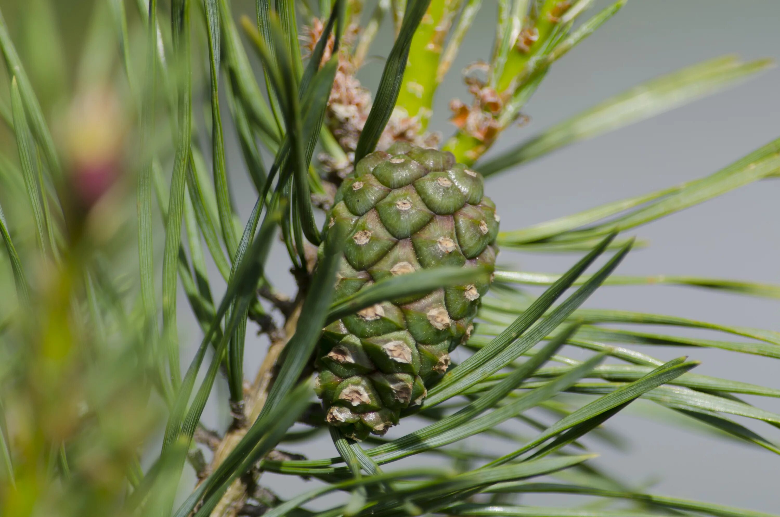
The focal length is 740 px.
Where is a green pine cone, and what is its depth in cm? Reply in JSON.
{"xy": [393, 243], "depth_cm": 10.0}
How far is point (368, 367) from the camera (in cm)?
9.9
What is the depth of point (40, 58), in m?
0.09
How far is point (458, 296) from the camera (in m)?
0.10
